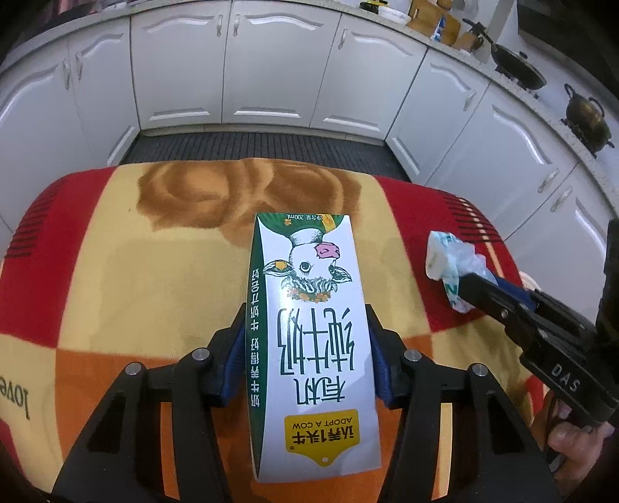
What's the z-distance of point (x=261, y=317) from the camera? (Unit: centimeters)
Close to 8.5 centimetres.
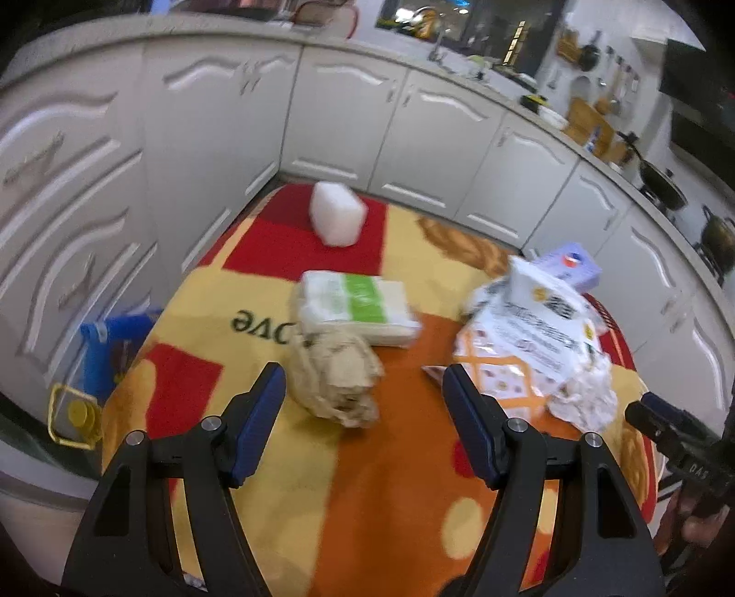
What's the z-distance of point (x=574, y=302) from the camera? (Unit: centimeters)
Close to 16.7 centimetres.
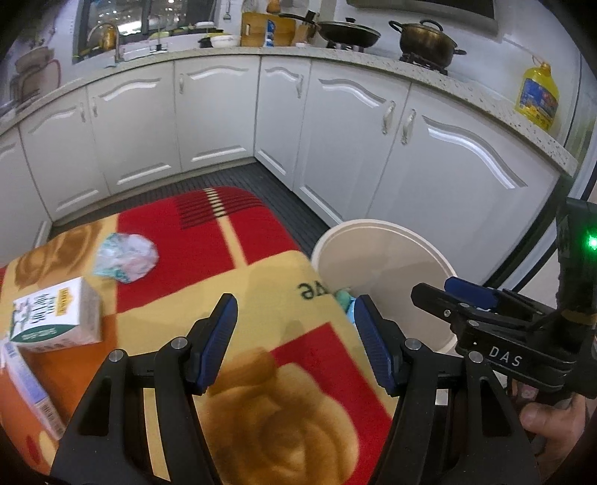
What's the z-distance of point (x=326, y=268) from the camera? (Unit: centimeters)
Close to 39.5 centimetres.
